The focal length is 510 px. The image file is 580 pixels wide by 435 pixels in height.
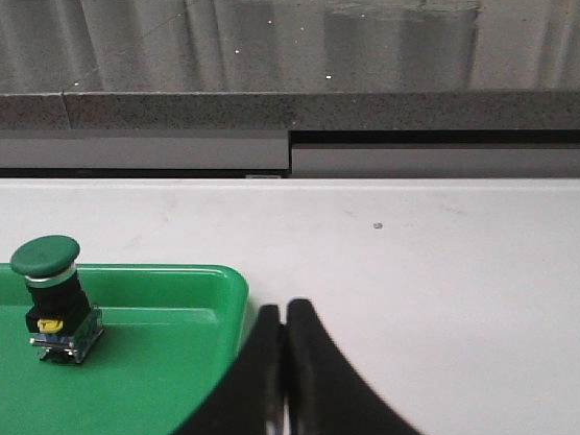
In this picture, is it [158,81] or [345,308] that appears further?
[158,81]

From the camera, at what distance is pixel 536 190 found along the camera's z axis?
51.7 cm

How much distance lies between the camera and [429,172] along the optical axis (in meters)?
0.548

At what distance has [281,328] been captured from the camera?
0.326 ft

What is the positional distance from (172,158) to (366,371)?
1.086 feet

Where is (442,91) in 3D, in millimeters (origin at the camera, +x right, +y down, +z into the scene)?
(144, -119, 487)

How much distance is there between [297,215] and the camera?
1.601ft

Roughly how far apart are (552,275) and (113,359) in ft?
1.079

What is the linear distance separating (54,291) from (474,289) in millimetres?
292

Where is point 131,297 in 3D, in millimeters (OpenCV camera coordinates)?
(-116, 59, 379)

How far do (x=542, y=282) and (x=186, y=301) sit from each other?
270mm

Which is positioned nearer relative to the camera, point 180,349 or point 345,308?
point 180,349

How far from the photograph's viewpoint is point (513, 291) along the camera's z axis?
1.284 feet

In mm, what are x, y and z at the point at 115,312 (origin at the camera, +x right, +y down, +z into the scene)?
(-128, 69, 377)

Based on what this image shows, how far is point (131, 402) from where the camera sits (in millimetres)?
310

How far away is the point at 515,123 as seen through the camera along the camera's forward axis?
495 mm

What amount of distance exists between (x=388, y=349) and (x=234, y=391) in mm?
282

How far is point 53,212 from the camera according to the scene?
50.5 cm

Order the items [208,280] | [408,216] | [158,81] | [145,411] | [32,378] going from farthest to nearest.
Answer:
[158,81]
[408,216]
[208,280]
[32,378]
[145,411]

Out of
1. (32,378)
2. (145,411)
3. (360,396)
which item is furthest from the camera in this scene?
(32,378)

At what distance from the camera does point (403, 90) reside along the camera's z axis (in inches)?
19.40

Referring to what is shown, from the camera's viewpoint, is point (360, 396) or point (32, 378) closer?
point (360, 396)

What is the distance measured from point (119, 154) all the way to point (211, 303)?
0.848 feet
